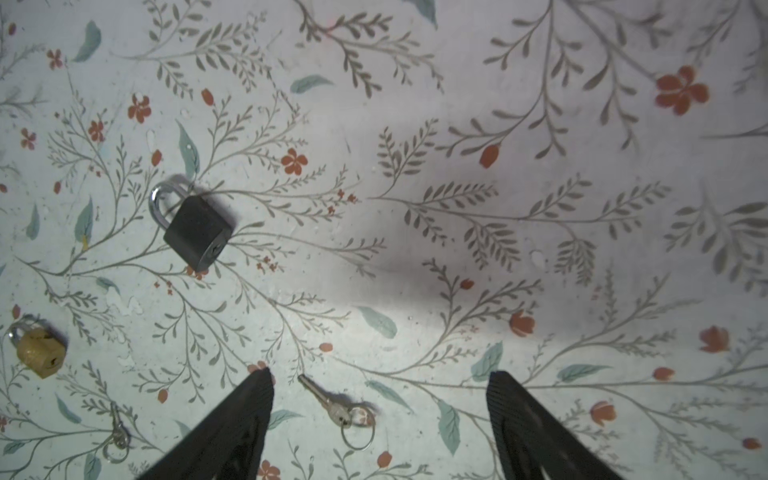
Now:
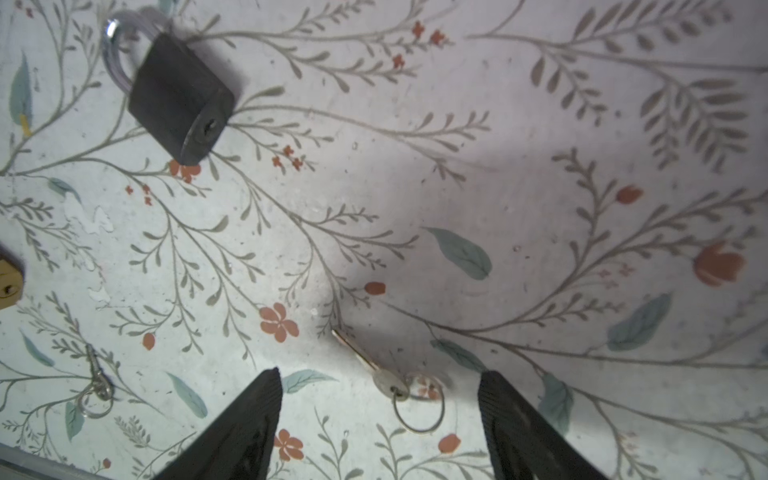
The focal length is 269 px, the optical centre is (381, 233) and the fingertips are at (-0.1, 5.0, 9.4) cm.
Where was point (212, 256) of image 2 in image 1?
[214, 329]
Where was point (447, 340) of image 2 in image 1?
[375, 381]
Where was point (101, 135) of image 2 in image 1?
[139, 248]
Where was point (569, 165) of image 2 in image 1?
[432, 267]
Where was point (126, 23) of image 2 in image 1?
[165, 188]
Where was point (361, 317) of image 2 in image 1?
[318, 368]
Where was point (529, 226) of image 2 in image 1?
[415, 304]
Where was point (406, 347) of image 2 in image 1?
[349, 387]
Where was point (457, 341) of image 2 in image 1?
[381, 381]
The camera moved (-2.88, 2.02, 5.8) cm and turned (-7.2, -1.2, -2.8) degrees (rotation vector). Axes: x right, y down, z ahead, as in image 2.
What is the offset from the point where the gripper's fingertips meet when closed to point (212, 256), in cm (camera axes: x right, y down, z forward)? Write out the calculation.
Match in image 1: (214, 329)
Lens distortion: small, but non-square pixels can throw off triangulation
Estimated depth ≈ 11.8 cm
Right of the camera = (x - centre x) · depth / focal length = (212 - 381) · 11.8 / 269 = -7.4 cm
Down from the camera = (y - centre y) · depth / focal length = (256 - 233) · 11.8 / 269 = 1.0 cm
From the fingertips = (right, down, depth) - fingertips = (-7.4, 1.0, 11.8) - (-0.1, 5.0, 9.4) = (-7.3, -4.0, 2.4) cm
Would the fingertips close on that exact spot? no
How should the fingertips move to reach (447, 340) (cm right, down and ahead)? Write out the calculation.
Match in image 1: (375, 381)
Lens distortion: small
Corrected for the turn = (375, 381) rotated by (7.2, 1.2, 2.8) degrees = (375, 339)
Shift in x = 375 - 447 = -72 px
Pixels from centre = 375 - 381 = -6 px
Depth = (focal length · move right - pixels from centre · move ahead) / shift = (269 · (-2.88) - (-6) · 5.8) / (-72) = (-774.72 - (-34.8)) / (-72) = -739.92 / (-72) = 10.3 cm
Right of the camera ≈ 2.5 cm
Down from the camera ≈ 3.8 cm
From the fingertips = (right, down, depth) - fingertips = (2.5, 3.8, 10.3) - (-0.1, 5.0, 9.4) = (2.6, -1.2, 0.9) cm
Would the fingertips close on that exact spot? maybe
